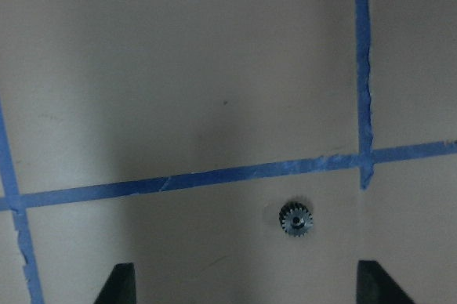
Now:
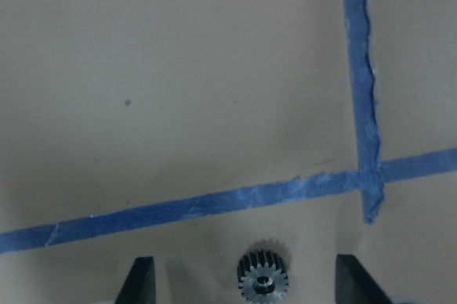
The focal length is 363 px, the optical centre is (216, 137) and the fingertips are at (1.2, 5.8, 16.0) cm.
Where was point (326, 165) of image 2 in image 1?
[339, 150]
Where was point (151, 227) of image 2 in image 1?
[228, 183]
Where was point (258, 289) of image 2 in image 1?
[293, 225]
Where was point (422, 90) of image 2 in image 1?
[400, 107]
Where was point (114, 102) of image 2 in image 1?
[216, 102]
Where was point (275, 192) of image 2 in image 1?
[307, 165]
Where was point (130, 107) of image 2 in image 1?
[226, 105]
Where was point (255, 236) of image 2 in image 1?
[292, 193]
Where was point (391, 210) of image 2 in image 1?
[377, 181]
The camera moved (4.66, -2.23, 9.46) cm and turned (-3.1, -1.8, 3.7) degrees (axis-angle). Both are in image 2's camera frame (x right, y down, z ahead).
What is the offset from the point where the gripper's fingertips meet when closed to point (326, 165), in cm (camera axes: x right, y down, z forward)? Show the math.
In image 1: (339, 150)
Lens distortion: small
With the camera's turn undone = (339, 150) rotated by (3.1, 1.8, -3.7) degrees = (352, 122)
Parallax in y = 122 − 165 = -43 px
Pixels from centre = 122 − 137 = -15 px
Depth = (focal length × move down − pixels from centre × move ahead) / parallax = (363 × (-2.23) − (-15) × 9.46) / (-43) = (-809.49 − (-141.9)) / (-43) = -667.59 / (-43) = 15.5 cm
Right of the camera = (x − centre x) × depth / focal length = (326 − 216) × 15.5 / 363 = 4.7 cm
Down from the camera = (y − centre y) × depth / focal length = (165 − 137) × 15.5 / 363 = 1.2 cm
From the fingertips = (right, down, depth) − fingertips = (4.7, 1.2, 15.5) − (1.2, 5.8, 16.0) = (3.5, -4.6, -0.5) cm
If I closed now, would that point be between the fingertips? no
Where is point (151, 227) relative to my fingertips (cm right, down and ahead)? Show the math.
In image 1: (228, 183)
Lens distortion: small
With the camera's turn undone = (228, 183) rotated by (3.1, 1.8, -3.7) degrees = (242, 162)
Parallax in x = 242 − 151 = 91 px
Pixels from centre = 242 − 216 = 26 px
Depth = (focal length × move right − pixels from centre × move ahead) / parallax = (363 × 4.66 − 26 × 9.46) / 91 = (1691.58 − 245.96) / 91 = 1445.62 / 91 = 15.9 cm
Right of the camera = (x − centre x) × depth / focal length = (151 − 216) × 15.9 / 363 = -2.8 cm
Down from the camera = (y − centre y) × depth / focal length = (227 − 137) × 15.9 / 363 = 3.9 cm
From the fingertips = (right, down, depth) − fingertips = (-2.8, 3.9, 15.9) − (1.2, 5.8, 16.0) = (-4.0, -1.9, -0.1) cm
If I closed now, would that point be between the fingertips? no
